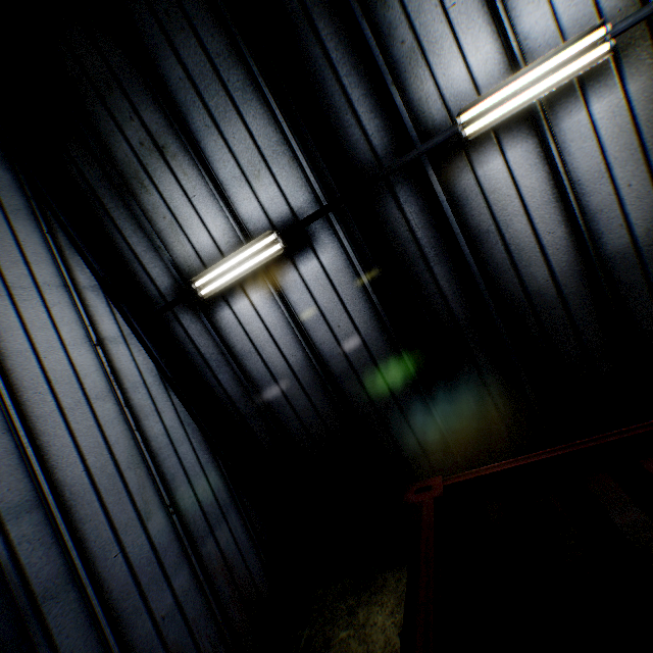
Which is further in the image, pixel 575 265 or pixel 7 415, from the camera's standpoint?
pixel 575 265

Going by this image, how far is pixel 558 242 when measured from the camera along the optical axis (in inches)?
181

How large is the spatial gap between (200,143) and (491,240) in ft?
15.3

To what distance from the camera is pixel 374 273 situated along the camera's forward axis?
5.20 m

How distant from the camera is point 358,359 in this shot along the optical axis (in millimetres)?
5680

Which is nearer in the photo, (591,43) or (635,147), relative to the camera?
(591,43)

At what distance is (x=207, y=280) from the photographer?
5242 millimetres

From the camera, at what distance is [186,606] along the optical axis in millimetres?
4465

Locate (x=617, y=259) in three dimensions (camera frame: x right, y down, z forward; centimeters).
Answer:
(406, -93, 455)

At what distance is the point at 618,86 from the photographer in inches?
157

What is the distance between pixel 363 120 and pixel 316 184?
1057mm

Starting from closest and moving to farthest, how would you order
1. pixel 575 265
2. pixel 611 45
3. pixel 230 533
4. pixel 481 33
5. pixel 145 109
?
pixel 611 45
pixel 481 33
pixel 575 265
pixel 145 109
pixel 230 533

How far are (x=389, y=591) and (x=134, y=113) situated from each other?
880 cm

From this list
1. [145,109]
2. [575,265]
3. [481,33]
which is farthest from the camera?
[145,109]

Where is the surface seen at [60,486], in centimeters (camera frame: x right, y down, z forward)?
(-311, 187, 382)

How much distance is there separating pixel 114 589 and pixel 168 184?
222 inches

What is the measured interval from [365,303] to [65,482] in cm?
460

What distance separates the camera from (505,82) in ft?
12.4

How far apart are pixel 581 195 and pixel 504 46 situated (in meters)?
2.14

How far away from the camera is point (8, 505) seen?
3365 millimetres

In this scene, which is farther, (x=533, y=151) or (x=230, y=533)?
(x=230, y=533)

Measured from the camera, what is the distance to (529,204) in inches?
179

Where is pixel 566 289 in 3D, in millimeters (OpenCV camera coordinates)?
(3510, -544, 4770)
